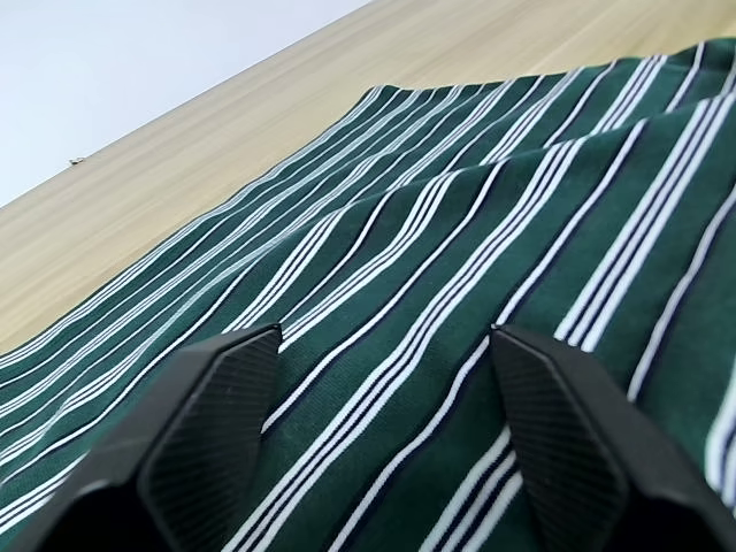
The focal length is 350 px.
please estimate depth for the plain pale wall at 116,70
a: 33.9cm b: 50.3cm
b
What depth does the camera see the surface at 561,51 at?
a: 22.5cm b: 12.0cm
a
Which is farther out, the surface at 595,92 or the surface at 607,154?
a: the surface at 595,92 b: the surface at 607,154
a
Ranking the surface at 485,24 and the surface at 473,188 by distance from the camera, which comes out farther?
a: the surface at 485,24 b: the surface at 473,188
a
